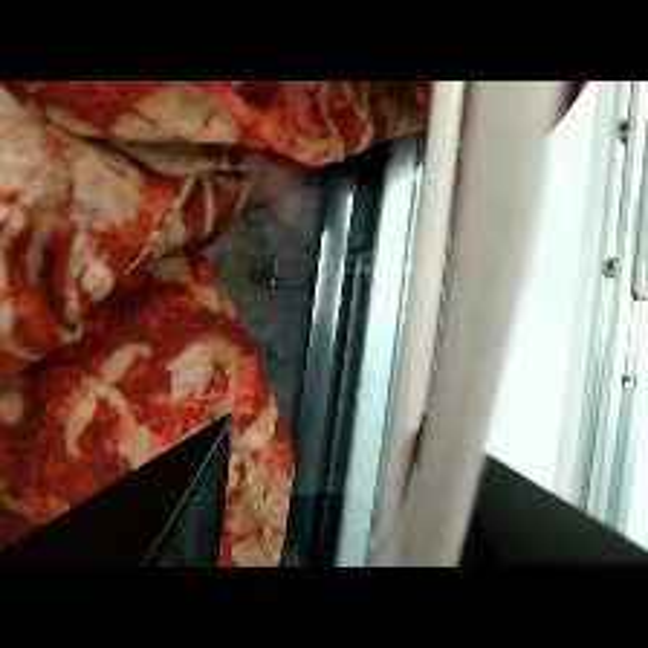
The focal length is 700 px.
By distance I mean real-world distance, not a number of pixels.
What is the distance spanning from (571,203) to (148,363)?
21.3 centimetres

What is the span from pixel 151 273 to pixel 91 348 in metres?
0.04

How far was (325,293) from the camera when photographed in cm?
31.9

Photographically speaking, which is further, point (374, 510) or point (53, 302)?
point (374, 510)

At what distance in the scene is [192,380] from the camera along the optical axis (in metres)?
0.26

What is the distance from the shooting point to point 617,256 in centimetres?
33.4

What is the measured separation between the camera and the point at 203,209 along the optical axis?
0.26 meters

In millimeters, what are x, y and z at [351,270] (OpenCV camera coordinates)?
(22, -30, 322)

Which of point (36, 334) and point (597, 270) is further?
point (597, 270)

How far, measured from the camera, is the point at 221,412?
26.6 cm

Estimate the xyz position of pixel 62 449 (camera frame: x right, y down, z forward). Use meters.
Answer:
(-0.086, 0.041, 0.249)

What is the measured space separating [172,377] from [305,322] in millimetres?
78

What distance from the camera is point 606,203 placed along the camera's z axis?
1.099 ft

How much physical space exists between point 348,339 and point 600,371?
0.12 meters

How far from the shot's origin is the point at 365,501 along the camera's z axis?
0.32 meters

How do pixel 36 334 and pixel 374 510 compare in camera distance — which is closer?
pixel 36 334

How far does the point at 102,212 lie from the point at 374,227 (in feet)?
0.45

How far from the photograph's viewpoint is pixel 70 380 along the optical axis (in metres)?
0.25

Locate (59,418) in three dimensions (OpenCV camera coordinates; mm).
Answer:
(-87, 30, 248)

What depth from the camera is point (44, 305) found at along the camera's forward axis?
0.705 feet

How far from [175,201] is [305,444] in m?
0.13
